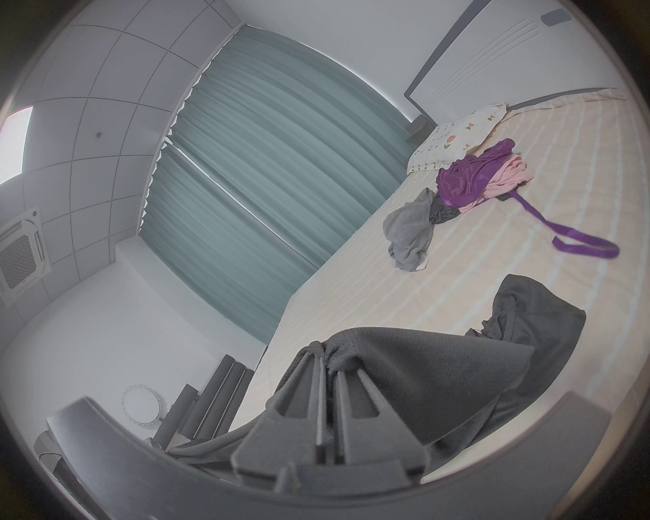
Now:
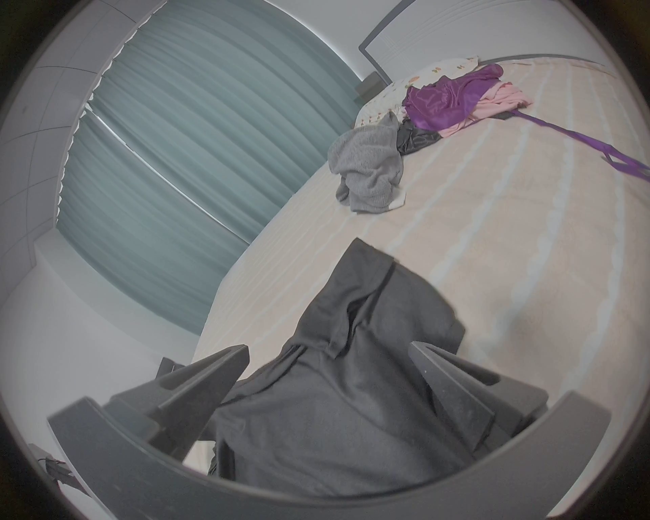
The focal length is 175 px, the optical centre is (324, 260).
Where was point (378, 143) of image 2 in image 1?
[415, 220]
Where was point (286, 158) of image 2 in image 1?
[349, 197]
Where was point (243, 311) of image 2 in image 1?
[319, 323]
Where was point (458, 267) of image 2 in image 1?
[436, 310]
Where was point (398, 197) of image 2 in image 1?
[423, 262]
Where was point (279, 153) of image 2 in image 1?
[343, 193]
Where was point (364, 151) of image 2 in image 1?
[405, 229]
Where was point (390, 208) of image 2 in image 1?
[417, 269]
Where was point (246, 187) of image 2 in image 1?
[316, 221]
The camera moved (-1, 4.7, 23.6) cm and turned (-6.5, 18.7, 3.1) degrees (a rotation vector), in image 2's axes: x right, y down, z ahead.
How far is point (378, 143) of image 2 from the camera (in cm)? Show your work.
Same point in image 1: (415, 220)
Lens distortion: too large to triangulate
Depth ~ 31.5 cm
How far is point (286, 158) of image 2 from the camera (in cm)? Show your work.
Same point in image 1: (349, 197)
Lens distortion: too large to triangulate
Depth ~ 125.6 cm
